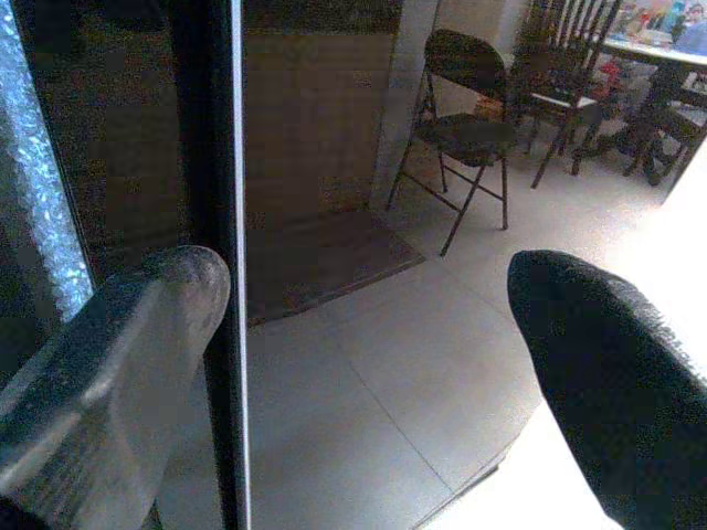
<question>Is the camera more than 91 millimeters away from pixel (x=624, y=454)? Return a boolean.</question>
<answer>false</answer>
<question>Where along the depth axis is pixel (x=603, y=282), counting from the camera?</question>
<answer>79 millimeters</answer>
<question>What's the distance to pixel (x=209, y=315) from the camera position?</question>
<answer>91 millimeters</answer>
<question>pixel (x=214, y=324) or pixel (x=428, y=494) nearer to camera</question>
<answer>pixel (x=214, y=324)</answer>
<question>What's the length of the vector from pixel (x=603, y=282) to pixel (x=209, y=315)?</question>
<answer>75 millimeters</answer>
<question>Give me the depth of pixel (x=556, y=387).</question>
<answer>82 millimeters</answer>
<question>In this picture, how far from the camera is pixel (x=609, y=347)?</question>
<answer>68 millimeters</answer>
<question>how far is it pixel (x=609, y=347) to pixel (x=556, y=387)</question>
<answer>17 millimeters</answer>
